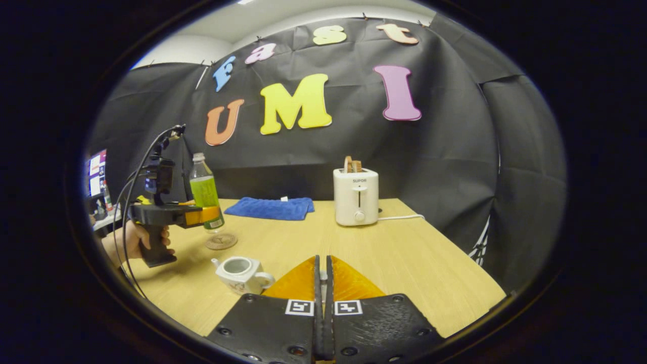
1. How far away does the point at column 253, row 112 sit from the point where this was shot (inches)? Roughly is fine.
30
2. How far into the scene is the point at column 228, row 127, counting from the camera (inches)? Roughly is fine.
32
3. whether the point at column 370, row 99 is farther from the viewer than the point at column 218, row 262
Yes.
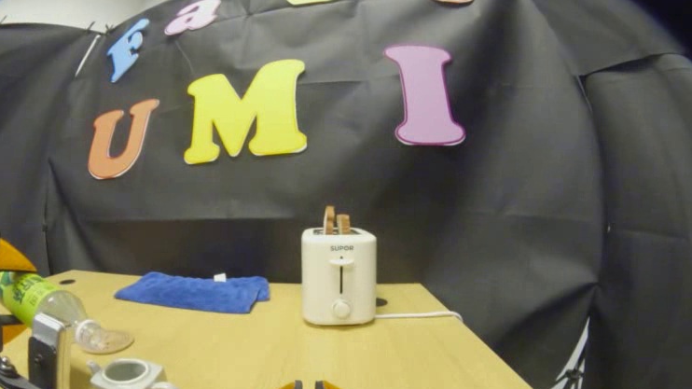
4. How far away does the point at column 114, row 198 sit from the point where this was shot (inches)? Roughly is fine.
34
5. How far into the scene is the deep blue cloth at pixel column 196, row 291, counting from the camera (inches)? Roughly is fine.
23
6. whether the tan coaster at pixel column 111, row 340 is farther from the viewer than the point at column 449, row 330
No.
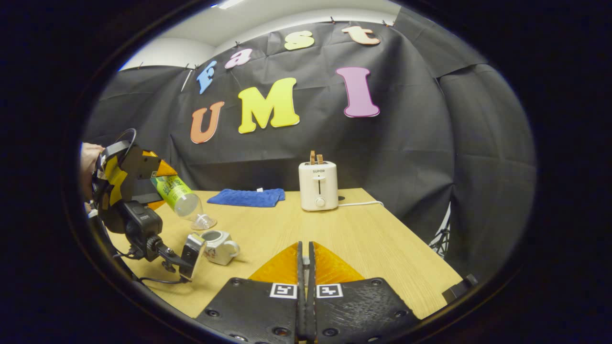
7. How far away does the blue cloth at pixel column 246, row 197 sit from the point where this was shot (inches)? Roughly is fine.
27
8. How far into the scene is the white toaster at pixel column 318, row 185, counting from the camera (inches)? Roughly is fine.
20
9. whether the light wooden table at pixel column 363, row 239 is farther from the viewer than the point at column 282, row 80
No.
